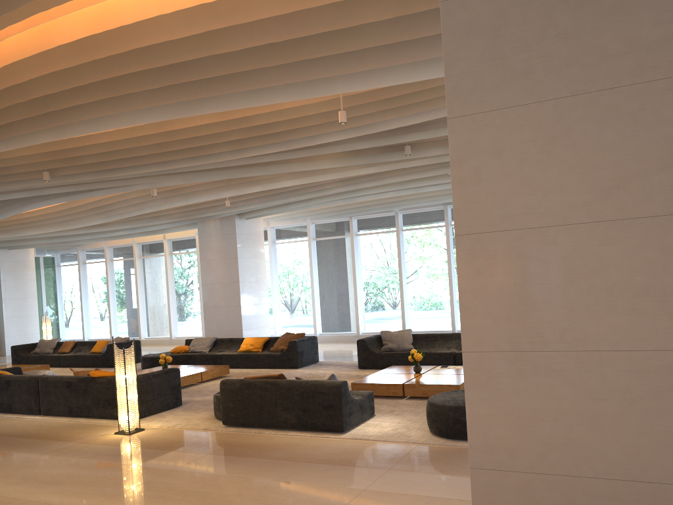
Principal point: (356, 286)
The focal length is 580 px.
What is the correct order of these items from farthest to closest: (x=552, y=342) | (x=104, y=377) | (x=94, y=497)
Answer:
1. (x=104, y=377)
2. (x=94, y=497)
3. (x=552, y=342)

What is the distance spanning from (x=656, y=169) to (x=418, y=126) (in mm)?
5246

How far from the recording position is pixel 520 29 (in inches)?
116

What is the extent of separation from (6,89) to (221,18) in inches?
114

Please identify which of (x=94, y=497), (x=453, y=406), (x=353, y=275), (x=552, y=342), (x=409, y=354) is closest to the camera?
(x=552, y=342)

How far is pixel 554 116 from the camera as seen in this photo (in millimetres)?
2885

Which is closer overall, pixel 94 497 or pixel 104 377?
pixel 94 497

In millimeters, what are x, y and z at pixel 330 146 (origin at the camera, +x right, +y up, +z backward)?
(-363, 1966, -8198)

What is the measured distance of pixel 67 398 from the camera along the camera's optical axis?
325 inches

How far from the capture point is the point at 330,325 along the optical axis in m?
17.0

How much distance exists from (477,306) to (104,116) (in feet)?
16.9

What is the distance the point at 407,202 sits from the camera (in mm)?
14799

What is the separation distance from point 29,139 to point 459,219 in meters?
5.86

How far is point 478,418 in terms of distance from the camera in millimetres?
3100

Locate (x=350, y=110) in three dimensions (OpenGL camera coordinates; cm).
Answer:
(-7, 213, -707)

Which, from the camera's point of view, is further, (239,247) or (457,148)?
(239,247)

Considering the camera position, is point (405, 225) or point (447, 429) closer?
point (447, 429)

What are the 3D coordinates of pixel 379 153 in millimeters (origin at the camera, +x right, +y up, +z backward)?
(346, 2007, -8823)

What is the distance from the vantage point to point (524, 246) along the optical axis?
9.74 feet

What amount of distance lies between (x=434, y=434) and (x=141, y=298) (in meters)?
16.1

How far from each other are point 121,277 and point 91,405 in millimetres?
13368

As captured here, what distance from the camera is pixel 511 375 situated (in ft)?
9.90

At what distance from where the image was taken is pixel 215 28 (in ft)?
15.9
